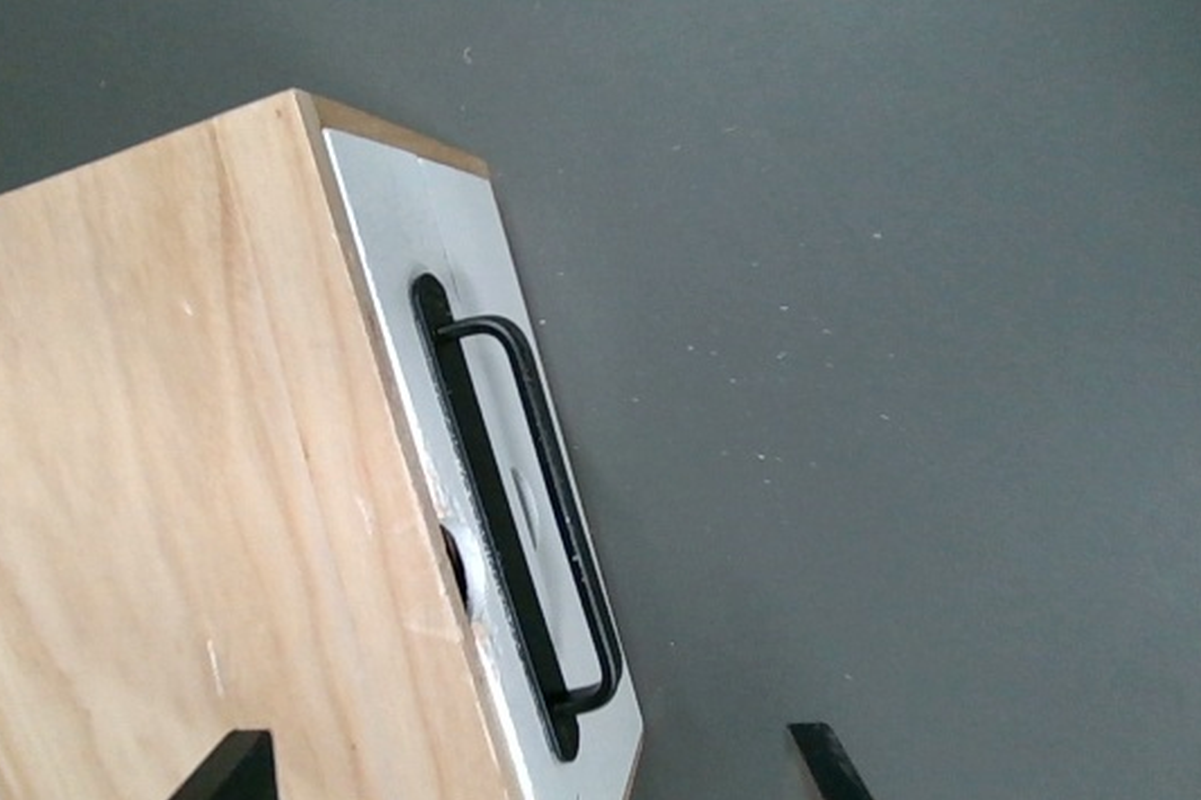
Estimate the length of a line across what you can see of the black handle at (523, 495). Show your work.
Actual size ≈ 16.7 cm
Edge pixels: (470, 318), (588, 711)
Size in the image = sqrt((588 - 470)^2 + (711 - 318)^2) = 410 px
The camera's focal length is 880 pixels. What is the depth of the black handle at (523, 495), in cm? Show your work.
Depth = focal length * actual size / size in the image = 880 * 16.7 / 410 = 35.8 cm
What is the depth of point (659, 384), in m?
0.488
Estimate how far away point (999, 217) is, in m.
0.438
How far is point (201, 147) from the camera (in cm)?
28.8
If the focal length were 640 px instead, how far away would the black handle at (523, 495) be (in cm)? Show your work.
Depth = focal length * actual size / size in the image = 640 * 16.7 / 410 = 26.1 cm
